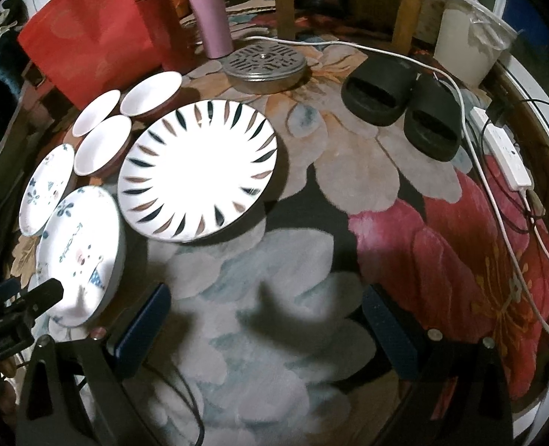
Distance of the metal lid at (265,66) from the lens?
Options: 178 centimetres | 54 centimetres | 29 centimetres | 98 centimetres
29 centimetres

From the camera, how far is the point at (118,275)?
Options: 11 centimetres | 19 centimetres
19 centimetres

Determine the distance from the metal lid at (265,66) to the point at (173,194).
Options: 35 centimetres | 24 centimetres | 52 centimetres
24 centimetres

